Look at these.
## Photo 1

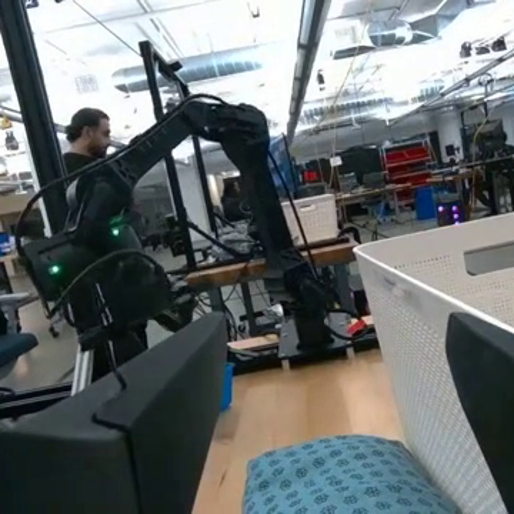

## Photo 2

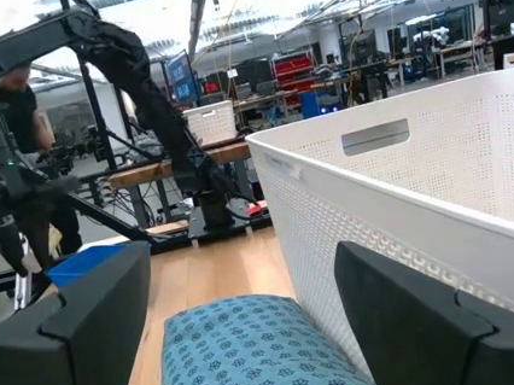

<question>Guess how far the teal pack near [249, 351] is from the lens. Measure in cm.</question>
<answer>27.1</answer>
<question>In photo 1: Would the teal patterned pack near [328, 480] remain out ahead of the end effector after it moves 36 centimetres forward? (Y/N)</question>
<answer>N</answer>
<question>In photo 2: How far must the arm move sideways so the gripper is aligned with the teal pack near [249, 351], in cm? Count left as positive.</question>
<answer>-1.6</answer>
